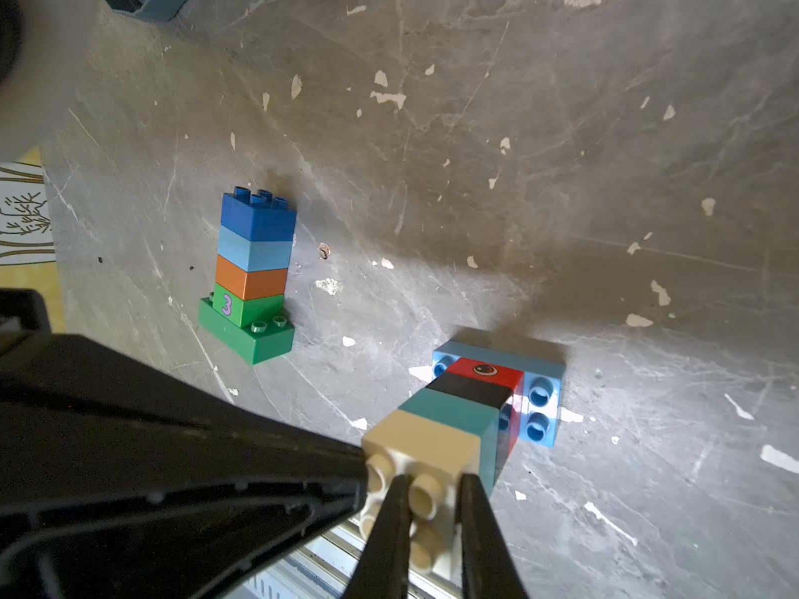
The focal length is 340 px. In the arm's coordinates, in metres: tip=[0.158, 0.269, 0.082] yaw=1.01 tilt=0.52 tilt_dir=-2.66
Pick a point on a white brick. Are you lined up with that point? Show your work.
White brick: pixel (422, 450)
Going straight down, the gripper lands at: (431, 493)
Offset right in the picture ≈ 0.000 m
Offset up in the picture ≈ 0.015 m
Picture right, in the arm's axes = (cos(yaw), sin(yaw)) = (cos(1.01), sin(1.01)) = (0.532, 0.847)
Picture up, in the arm's axes = (-sin(yaw), cos(yaw)) = (-0.847, 0.532)
Move = offset right × picture right + offset up × picture up = 0.000 × (0.532, 0.847) + 0.015 × (-0.847, 0.532) = (-0.013, 0.008) m
New position = tip + move = (0.158, 0.269) + (-0.013, 0.008) = (0.145, 0.277) m
Length of the move = √((-0.013)² + 0.008²) = 0.015 m
Lined up (within 0.02 m)? 0.015 < 0.02, so yes
